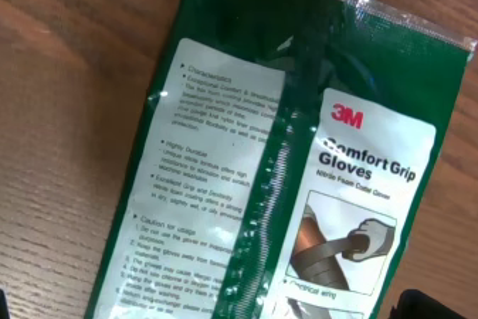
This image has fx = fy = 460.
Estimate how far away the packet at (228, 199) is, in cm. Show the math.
Actual size ≈ 13.5 cm
Endpoints: (130, 167), (400, 256)
Apparent size = √((400 − 130)² + (256 − 167)²) = 284 px
Depth = focal length × actual size / apparent size = 460 × 13.5 / 284 = 21.9 cm
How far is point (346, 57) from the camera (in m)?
0.21
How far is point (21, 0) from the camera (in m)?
0.20
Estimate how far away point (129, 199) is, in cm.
19.8
